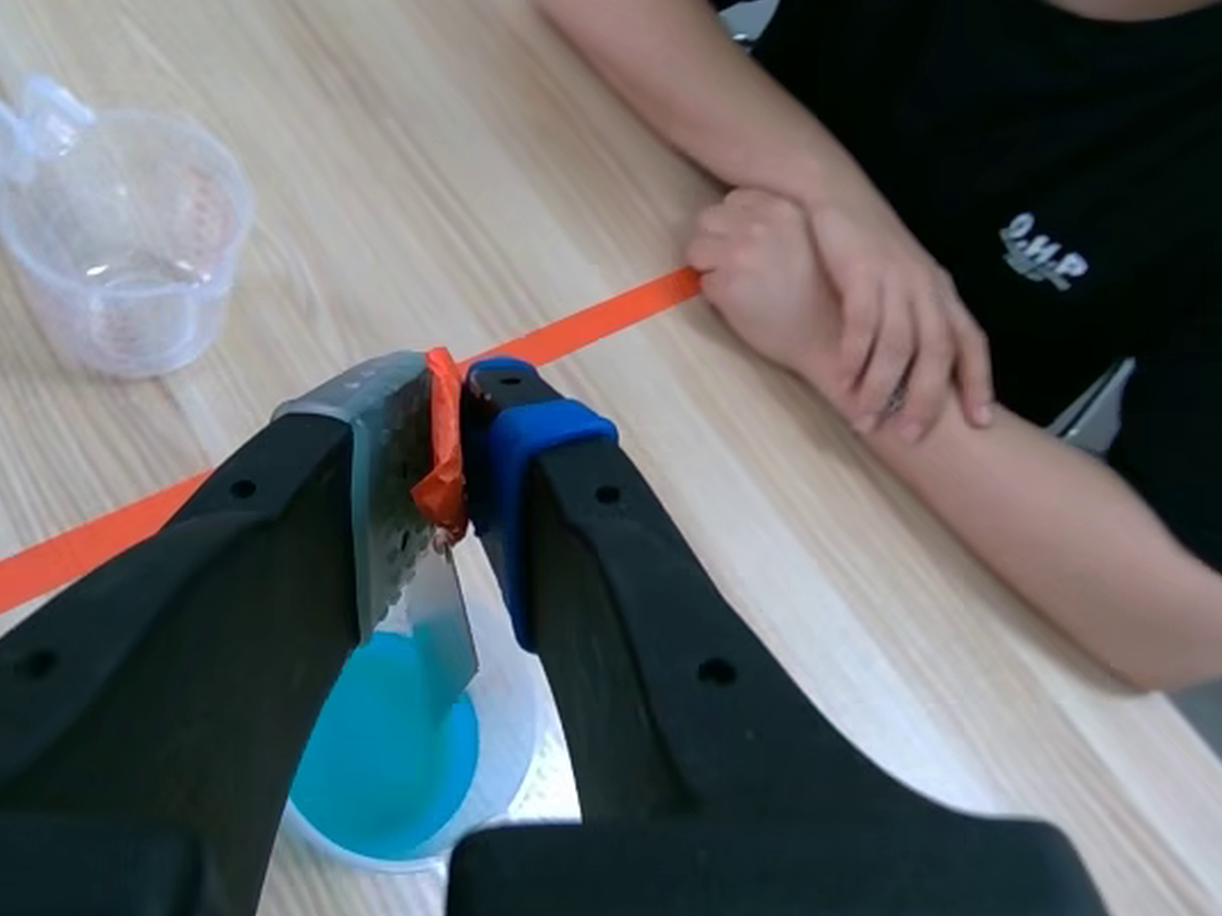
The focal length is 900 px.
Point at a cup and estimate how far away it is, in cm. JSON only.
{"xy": [122, 209], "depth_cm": 40.6}
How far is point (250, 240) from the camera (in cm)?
46.1
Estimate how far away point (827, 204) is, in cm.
51.7
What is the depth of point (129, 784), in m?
0.066
